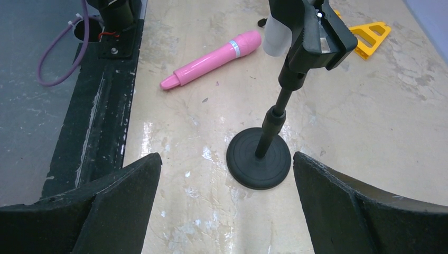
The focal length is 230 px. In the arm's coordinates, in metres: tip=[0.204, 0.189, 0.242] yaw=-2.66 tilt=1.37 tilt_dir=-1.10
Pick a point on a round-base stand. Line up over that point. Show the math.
Round-base stand: at (260, 174)
Where the gripper would land: (218, 229)
Error right in the image ≈ 0.066 m
Error up in the image ≈ 0.081 m
Image right, in the arm's axes = (cos(yaw), sin(yaw)) = (cos(-2.66), sin(-2.66)) = (-0.886, -0.463)
Image up, in the arm's axes = (-sin(yaw), cos(yaw)) = (0.463, -0.886)
Move = error right × image right + error up × image up = 0.066 × (-0.886, -0.463) + 0.081 × (0.463, -0.886) = (-0.021, -0.102) m
New position = tip + move = (0.204, 0.189) + (-0.021, -0.102) = (0.183, 0.087) m
Length of the move = √((-0.021)² + (-0.102)²) = 0.104 m
Already lined up (within 0.02 m)? 0.104 ≥ 0.02, so no
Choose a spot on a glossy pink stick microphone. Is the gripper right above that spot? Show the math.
Glossy pink stick microphone: at (246, 42)
Where the gripper would land: (218, 229)
Error right in the image ≈ 0.048 m
Error up in the image ≈ 0.352 m
Image right, in the arm's axes = (cos(yaw), sin(yaw)) = (cos(-2.66), sin(-2.66)) = (-0.886, -0.463)
Image up, in the arm's axes = (-sin(yaw), cos(yaw)) = (0.463, -0.886)
Move = error right × image right + error up × image up = 0.048 × (-0.886, -0.463) + 0.352 × (0.463, -0.886) = (0.120, -0.334) m
New position = tip + move = (0.204, 0.189) + (0.120, -0.334) = (0.324, -0.145) m
Length of the move = √(0.120² + (-0.334)²) = 0.355 m
Lined up (within 0.02 m)? 0.355 ≥ 0.02, so no
